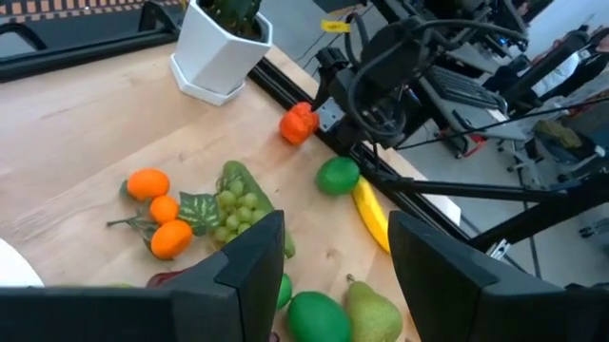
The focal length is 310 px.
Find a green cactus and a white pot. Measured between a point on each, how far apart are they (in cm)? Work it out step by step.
Green cactus: at (229, 20), depth ≈ 45.9 cm
White pot: at (214, 58), depth ≈ 45.8 cm
Difference across the image ≈ 6.2 cm
Depth difference = 45.9 − 45.8 = 0.1 cm
Total distance = √(difference across the image² + depth difference²) = √(6.2² + 0.1²) = 6.2 cm
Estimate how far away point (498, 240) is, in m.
0.597
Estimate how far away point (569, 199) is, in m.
0.503
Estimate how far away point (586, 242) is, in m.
3.587
